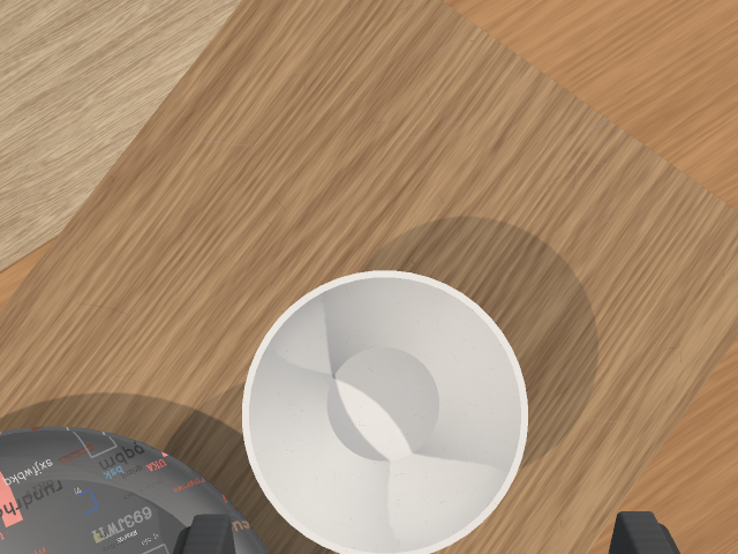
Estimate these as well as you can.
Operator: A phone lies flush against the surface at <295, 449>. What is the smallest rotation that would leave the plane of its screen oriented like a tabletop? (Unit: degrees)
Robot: 44°
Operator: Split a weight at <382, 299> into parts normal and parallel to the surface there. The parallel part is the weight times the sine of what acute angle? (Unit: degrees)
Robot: 47°
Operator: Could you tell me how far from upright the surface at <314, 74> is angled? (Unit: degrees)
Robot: 90°
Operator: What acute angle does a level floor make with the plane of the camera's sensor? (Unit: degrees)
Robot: 4°
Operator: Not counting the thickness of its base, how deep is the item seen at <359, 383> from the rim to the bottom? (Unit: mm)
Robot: 33 mm
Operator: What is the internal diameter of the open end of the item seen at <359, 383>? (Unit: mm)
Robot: 119 mm
